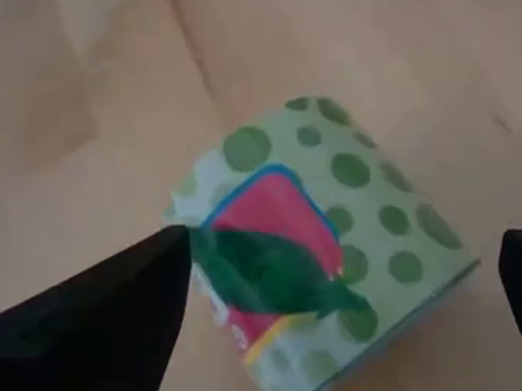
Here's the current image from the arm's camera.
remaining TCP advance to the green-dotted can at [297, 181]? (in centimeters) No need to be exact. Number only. 1
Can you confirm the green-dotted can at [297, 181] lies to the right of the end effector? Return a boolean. false
